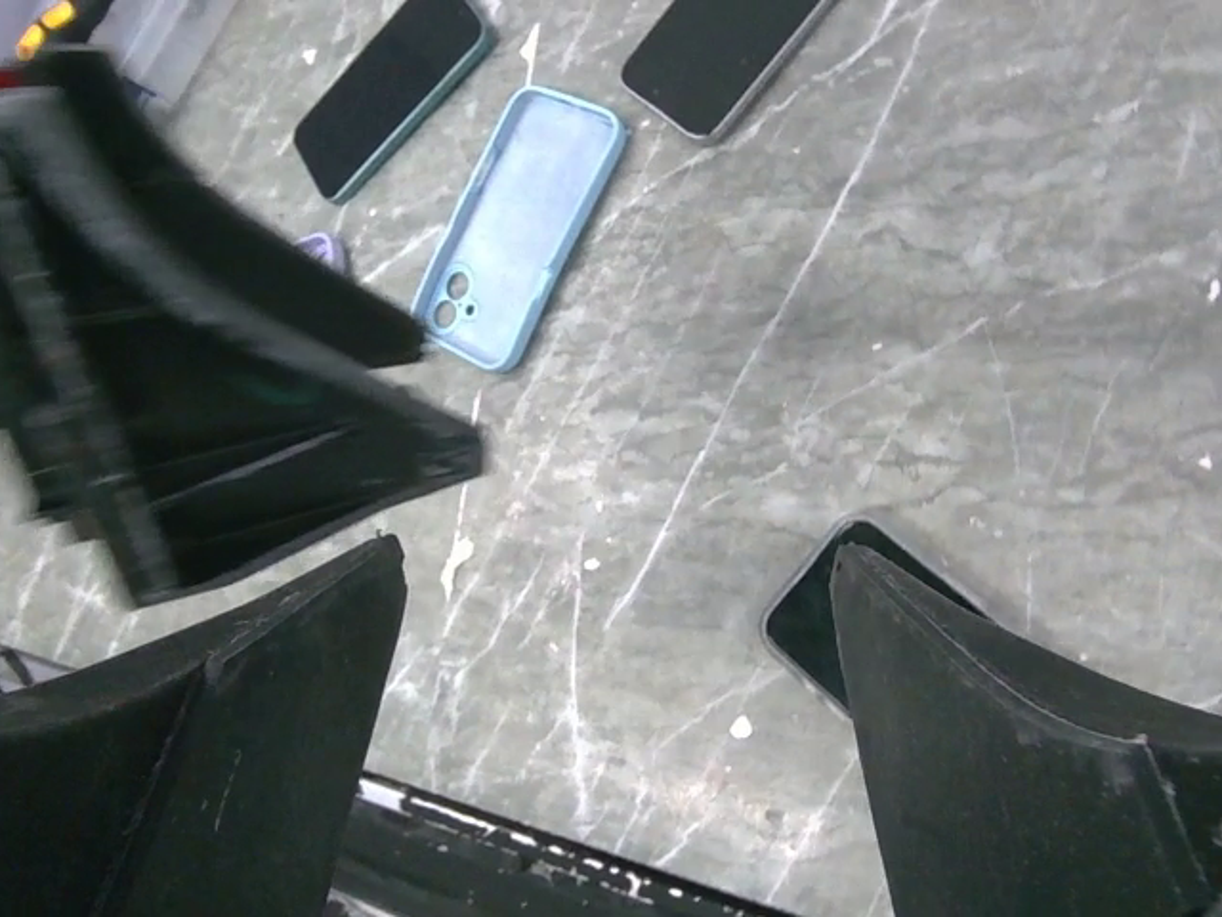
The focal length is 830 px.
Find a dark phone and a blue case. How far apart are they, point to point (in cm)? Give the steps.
Dark phone: at (800, 635), depth ≈ 36.0 cm
Blue case: at (548, 161), depth ≈ 45.6 cm
Offset in the image plane ≈ 26.8 cm
Depth offset = 45.6 - 36.0 = 9.6 cm
Total distance = √(offset in the image plane² + depth offset²) = √(26.8² + 9.6²) = 28.5 cm
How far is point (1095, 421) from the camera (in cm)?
33.2
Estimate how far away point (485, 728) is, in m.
0.430
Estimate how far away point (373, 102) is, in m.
0.507
